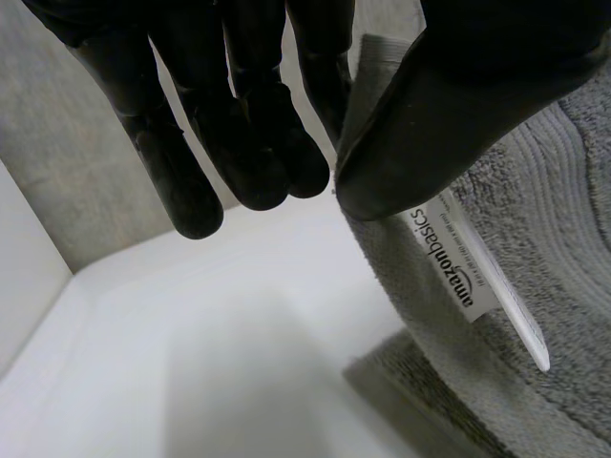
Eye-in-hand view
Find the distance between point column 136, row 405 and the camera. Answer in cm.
25.8 cm

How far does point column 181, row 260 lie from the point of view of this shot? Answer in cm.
46.4 cm

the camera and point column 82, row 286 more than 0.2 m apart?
Yes

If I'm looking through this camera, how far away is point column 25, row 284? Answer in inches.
17.1 in

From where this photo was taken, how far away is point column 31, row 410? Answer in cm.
28.4 cm

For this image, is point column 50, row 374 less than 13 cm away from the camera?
No

